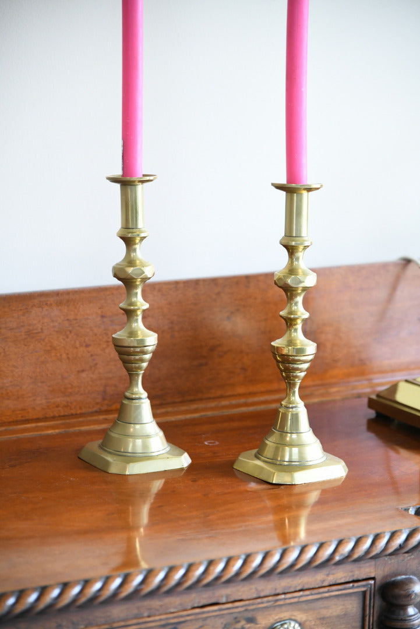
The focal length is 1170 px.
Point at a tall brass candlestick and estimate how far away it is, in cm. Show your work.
Pixel: (293, 362)
Edge pixels: (291, 483), (296, 186)
Size in the image = sqrt((296 - 291)^2 + (483 - 186)^2) = 297 px
True size ≈ 28.0 cm
Distance = focal length * true size / size in the image = 1170 * 28.0 / 297 = 110.3 cm
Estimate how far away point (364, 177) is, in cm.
142.1
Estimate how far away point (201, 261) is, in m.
1.348
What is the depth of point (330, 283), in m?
1.366
